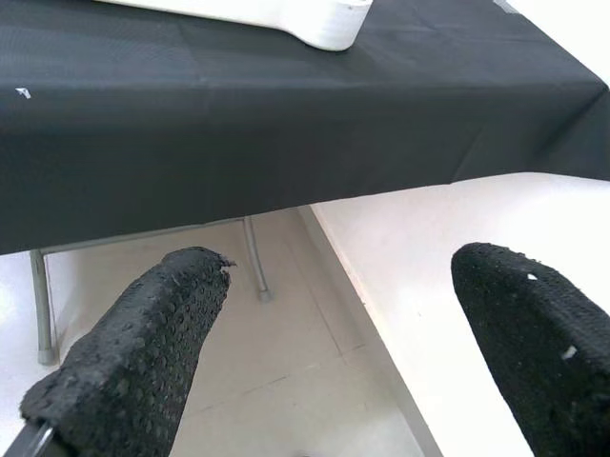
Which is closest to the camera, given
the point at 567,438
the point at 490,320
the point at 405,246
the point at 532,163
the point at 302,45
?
the point at 567,438

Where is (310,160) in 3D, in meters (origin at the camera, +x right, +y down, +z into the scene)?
(0.002, -0.050, 0.273)

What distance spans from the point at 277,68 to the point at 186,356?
20.3 cm

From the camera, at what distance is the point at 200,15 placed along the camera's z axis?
240mm

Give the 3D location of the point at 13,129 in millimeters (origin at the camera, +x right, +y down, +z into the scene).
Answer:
(-135, -48, 178)

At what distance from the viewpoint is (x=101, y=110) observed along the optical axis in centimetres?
19.1

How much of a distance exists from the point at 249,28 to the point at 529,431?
0.859 ft

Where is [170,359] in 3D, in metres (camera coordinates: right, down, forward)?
(-0.024, 0.023, 0.069)

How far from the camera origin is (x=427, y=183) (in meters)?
0.367

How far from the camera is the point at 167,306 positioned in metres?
0.069

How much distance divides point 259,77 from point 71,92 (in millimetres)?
98

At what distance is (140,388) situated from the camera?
61 mm

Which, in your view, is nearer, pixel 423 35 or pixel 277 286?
pixel 423 35

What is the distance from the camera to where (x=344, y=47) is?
0.872ft

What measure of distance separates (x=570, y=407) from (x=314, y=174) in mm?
237

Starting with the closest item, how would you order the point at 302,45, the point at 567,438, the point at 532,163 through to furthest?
1. the point at 567,438
2. the point at 302,45
3. the point at 532,163

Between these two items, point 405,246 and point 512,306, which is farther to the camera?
point 405,246

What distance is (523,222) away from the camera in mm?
518

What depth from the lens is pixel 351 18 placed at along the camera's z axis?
0.245 m

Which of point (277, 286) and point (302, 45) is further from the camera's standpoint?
point (277, 286)

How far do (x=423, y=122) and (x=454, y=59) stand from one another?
7.4 centimetres

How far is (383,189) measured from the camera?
1.117ft
